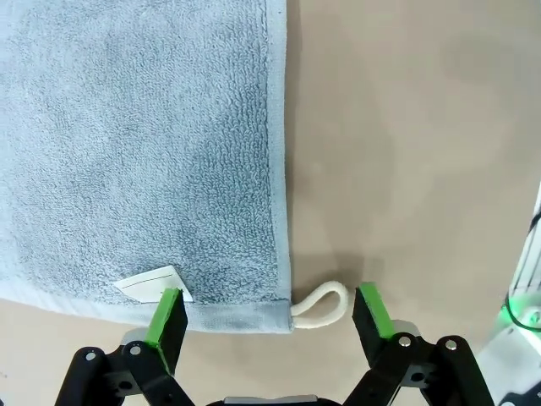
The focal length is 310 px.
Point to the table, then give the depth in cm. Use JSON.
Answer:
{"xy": [406, 127], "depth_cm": 12.1}

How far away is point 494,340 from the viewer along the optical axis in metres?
0.322

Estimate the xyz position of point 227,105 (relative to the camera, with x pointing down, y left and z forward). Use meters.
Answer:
(-0.042, 0.017, 0.121)

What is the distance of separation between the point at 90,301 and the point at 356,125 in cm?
18.0

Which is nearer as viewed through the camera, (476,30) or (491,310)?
(476,30)

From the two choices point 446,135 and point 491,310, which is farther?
point 491,310

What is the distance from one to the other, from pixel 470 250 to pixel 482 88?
3.35 inches

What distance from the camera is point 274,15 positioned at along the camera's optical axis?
0.107m

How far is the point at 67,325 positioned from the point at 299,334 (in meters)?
0.164

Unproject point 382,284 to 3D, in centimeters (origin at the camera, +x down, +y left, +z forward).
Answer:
(4.0, -5.9, 15.0)

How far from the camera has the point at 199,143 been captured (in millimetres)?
127

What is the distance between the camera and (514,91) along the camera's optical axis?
0.109 metres

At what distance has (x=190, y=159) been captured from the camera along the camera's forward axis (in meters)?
0.130

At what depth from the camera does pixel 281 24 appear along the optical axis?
4.26 inches

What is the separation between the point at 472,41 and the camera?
0.339ft

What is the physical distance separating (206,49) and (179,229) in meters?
0.083

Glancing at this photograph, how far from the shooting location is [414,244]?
14.1 cm

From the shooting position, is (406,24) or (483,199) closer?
(406,24)
